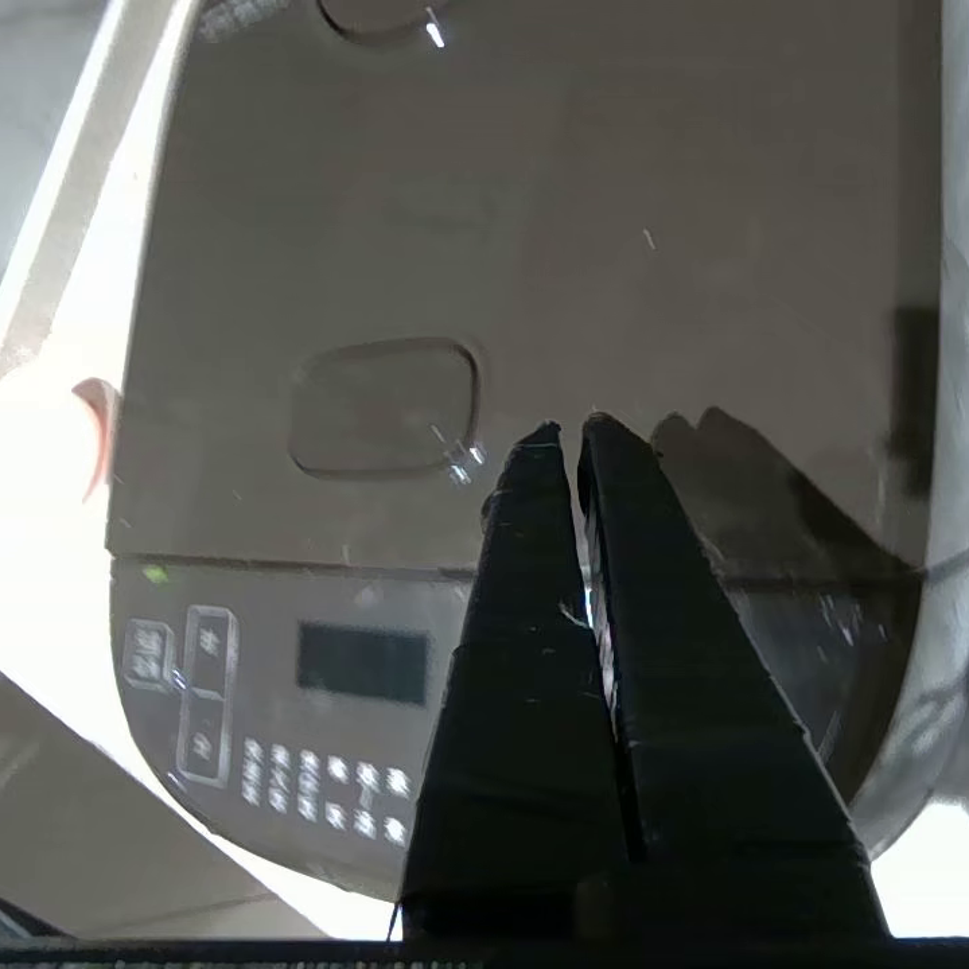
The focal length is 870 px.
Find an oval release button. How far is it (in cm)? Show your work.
Location: (384, 404)
Opposite edges: (382, 481), (384, 341)
Size in pixels = √((384 − 382)² + (481 − 341)²) = 140 px
Actual size ≈ 3.4 cm
Depth = focal length × actual size / size in pixels = 870 × 3.4 / 140 = 21.1 cm
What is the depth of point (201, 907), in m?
0.91
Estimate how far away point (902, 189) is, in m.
0.15
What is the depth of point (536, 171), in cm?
19.4
